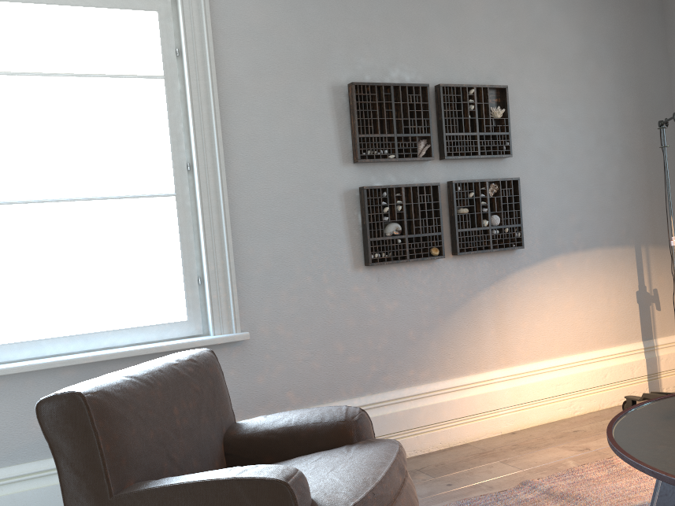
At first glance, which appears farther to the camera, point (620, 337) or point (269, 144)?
point (620, 337)

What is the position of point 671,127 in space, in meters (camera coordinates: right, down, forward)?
(2.26, -0.85, 4.66)

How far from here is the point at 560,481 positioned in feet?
9.74

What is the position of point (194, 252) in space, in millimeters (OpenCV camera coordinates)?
(-677, -4, 3344)

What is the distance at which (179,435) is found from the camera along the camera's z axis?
2.24 metres

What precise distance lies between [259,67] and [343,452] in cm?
201

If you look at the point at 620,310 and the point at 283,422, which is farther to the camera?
the point at 620,310

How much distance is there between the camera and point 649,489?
2.80m

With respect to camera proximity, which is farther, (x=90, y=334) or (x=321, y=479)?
(x=90, y=334)

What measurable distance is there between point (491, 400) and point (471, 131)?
1.53m

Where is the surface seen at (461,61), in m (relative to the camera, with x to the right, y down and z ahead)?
(0.71, -1.10, 3.98)

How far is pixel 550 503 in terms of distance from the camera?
9.15ft

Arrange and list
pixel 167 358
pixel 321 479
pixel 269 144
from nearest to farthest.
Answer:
pixel 321 479
pixel 167 358
pixel 269 144

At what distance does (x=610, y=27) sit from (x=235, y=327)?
3116 mm

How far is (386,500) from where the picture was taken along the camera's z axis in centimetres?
197

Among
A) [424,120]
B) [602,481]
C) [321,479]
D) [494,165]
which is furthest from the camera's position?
[494,165]

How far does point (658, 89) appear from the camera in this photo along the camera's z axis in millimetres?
4631

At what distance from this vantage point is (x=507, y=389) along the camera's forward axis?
3.95 m

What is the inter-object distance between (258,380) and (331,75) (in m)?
1.60

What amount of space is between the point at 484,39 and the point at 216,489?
10.3 ft

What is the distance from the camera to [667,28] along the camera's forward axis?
15.3 feet

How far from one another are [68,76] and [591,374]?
332 cm

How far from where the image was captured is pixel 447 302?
3868 mm
